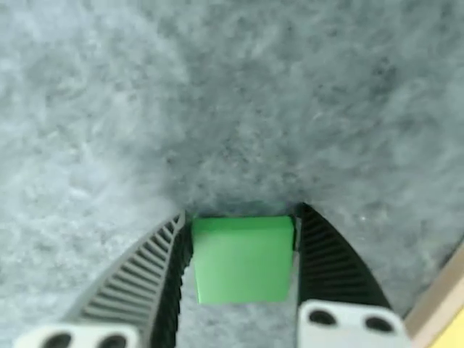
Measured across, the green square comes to 1.3 inches.
